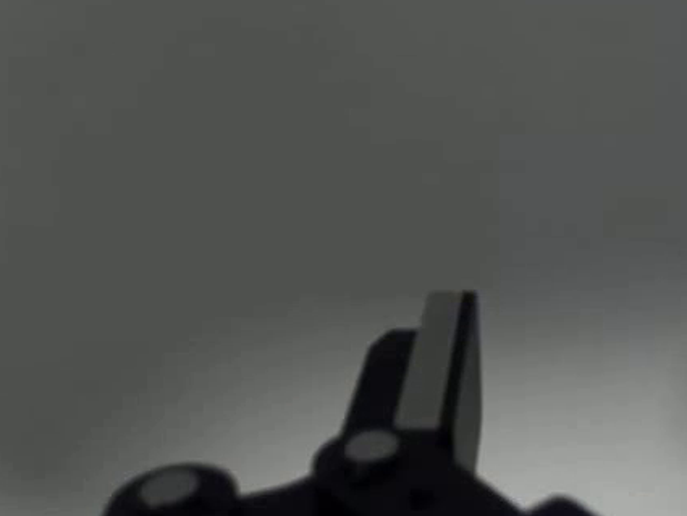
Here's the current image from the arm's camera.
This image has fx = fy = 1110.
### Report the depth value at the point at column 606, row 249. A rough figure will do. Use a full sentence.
The z-distance from the camera to the point at column 606, row 249 is 179 mm.

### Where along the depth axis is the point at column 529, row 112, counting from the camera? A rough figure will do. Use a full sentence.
From the viewpoint of this photo, the point at column 529, row 112 is 177 mm away.

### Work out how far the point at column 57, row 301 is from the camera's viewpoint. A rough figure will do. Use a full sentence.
Measured from the camera, the point at column 57, row 301 is 198 mm away.

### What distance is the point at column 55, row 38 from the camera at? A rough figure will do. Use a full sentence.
Relative to the camera, the point at column 55, row 38 sits at a depth of 189 mm.

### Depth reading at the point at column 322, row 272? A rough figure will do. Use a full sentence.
The camera depth at the point at column 322, row 272 is 189 mm.

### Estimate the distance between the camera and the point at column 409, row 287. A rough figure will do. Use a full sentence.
Along the camera's viewing axis, the point at column 409, row 287 is 187 mm out.

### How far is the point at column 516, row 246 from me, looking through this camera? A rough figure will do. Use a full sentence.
In this image, the depth of the point at column 516, row 246 is roughly 182 mm.

